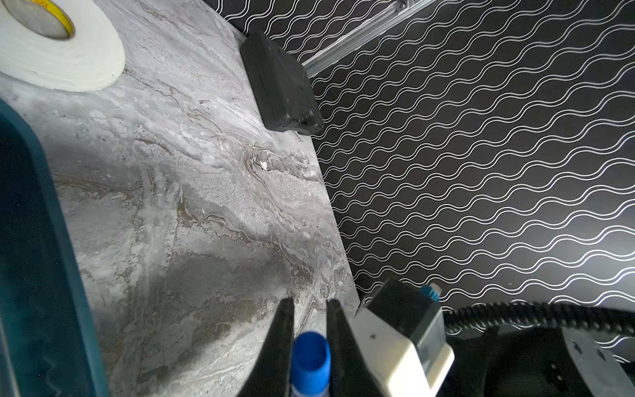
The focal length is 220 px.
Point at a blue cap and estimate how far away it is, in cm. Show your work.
Position in the image: (312, 350)
Opposite edges: (291, 362), (330, 364)
Span in pixels = √((330 − 291)² + (364 − 362)²) = 39 px
Actual span ≈ 1.2 cm
Depth = focal length × actual span ÷ span in pixels = 220 × 1.2 ÷ 39 = 6.8 cm
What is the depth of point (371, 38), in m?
0.68
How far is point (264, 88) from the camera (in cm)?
46.6
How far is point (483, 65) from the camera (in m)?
0.56
